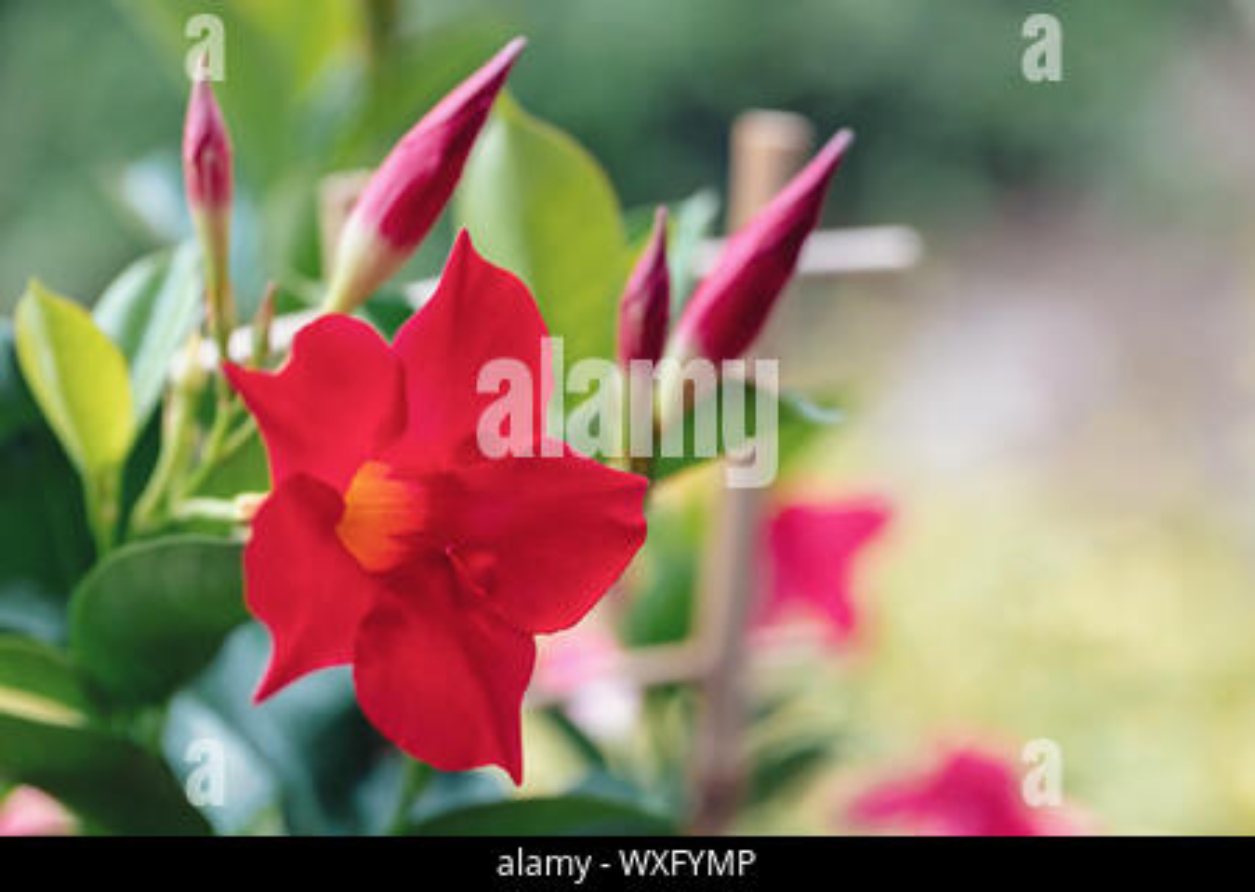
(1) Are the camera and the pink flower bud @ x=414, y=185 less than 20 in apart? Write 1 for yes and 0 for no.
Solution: 1
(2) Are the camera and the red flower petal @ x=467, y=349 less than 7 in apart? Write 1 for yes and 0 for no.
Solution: 0
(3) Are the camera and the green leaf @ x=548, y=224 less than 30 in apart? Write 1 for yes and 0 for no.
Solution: 1
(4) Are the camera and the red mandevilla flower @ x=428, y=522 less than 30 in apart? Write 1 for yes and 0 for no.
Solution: 1
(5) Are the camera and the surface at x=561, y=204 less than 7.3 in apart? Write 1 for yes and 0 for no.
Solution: 0
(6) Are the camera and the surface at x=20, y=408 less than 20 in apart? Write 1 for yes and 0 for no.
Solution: 1
